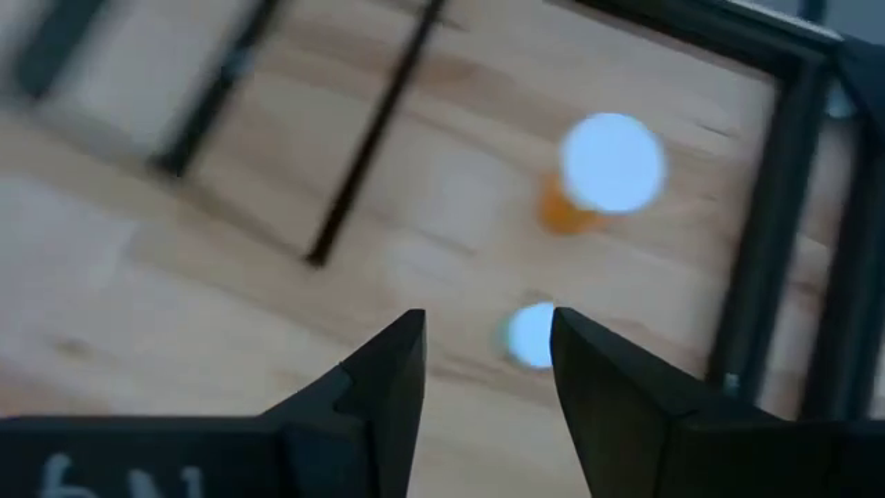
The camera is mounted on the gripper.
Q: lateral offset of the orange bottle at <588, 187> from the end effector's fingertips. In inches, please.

Maybe 2.0 in to the right.

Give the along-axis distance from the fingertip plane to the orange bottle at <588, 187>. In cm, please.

Estimated 9.4 cm.

